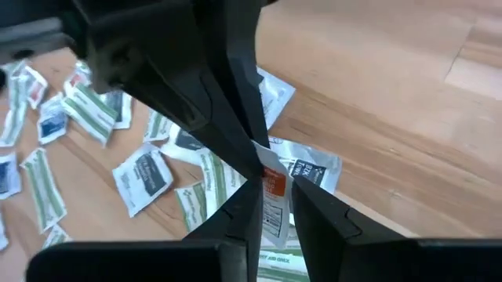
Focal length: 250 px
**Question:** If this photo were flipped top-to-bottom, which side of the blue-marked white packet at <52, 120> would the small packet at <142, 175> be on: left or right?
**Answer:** Right.

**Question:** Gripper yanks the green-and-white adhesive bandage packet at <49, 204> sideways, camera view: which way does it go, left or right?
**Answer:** Right.

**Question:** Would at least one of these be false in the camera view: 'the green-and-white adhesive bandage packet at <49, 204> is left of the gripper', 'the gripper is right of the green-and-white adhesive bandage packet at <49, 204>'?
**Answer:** No.

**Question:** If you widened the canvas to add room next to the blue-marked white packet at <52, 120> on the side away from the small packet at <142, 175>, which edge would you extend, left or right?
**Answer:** Left.

